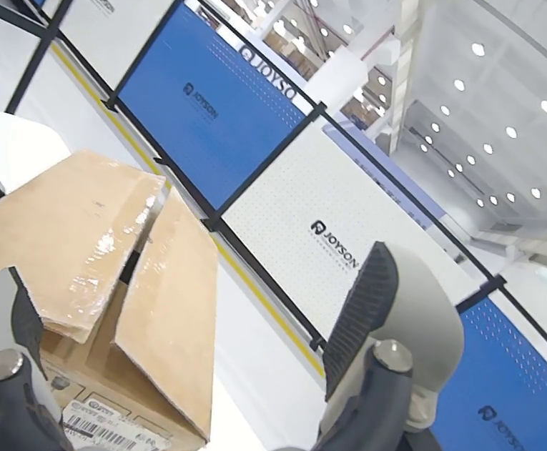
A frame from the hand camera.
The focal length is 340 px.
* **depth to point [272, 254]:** 253 cm
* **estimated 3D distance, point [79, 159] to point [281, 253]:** 216 cm
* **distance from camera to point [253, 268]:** 257 cm
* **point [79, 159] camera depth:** 38 cm
